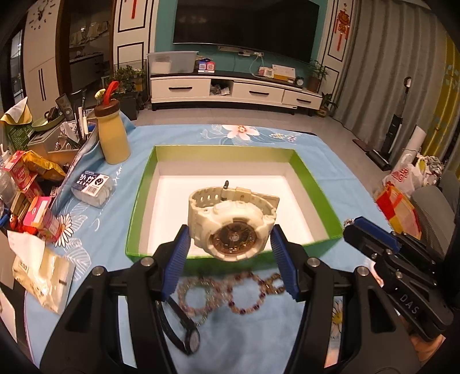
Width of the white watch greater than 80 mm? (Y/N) N
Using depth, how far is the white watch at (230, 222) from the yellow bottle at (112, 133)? I'd say 355 mm.
